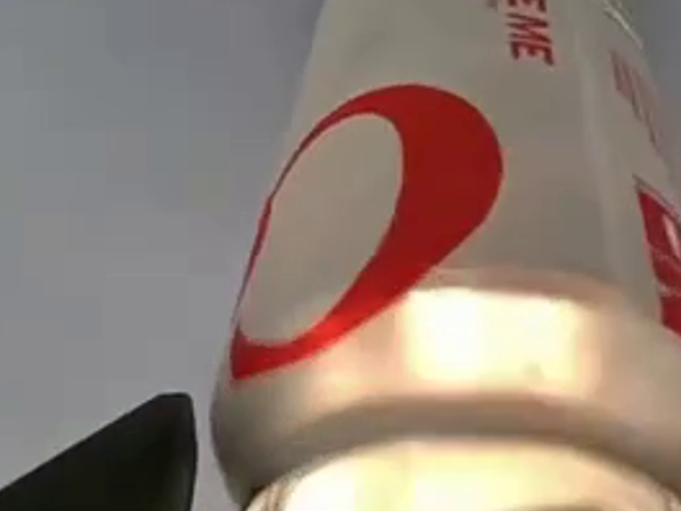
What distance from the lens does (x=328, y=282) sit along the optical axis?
9.0cm

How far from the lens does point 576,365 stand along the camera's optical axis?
8.0 centimetres

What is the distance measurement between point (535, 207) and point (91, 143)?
5.20 inches

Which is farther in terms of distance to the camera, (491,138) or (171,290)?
(171,290)

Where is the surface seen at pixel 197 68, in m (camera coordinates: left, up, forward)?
(0.029, 0.038, 0.178)

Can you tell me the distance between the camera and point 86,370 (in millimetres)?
252

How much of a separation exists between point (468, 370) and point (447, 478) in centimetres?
1.1

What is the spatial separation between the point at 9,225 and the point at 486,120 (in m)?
0.154

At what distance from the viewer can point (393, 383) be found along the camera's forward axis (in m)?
0.082

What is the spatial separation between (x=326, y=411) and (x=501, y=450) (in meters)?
0.018

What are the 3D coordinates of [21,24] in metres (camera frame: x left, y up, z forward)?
(0.064, 0.047, 0.178)

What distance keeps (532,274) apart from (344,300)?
19 mm

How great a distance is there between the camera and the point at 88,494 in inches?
3.07

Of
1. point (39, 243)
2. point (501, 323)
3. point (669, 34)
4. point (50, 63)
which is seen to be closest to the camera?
point (501, 323)

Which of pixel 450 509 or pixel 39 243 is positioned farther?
pixel 39 243

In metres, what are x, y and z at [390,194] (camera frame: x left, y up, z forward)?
(-0.006, 0.007, 0.095)

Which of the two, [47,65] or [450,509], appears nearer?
[450,509]

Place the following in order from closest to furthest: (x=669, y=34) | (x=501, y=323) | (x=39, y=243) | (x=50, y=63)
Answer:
(x=501, y=323)
(x=669, y=34)
(x=50, y=63)
(x=39, y=243)

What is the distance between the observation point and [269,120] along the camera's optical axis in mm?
183

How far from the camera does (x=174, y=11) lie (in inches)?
6.70

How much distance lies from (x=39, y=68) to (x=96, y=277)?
0.198 ft

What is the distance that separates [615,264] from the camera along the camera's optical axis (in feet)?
0.285

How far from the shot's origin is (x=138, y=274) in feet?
0.725
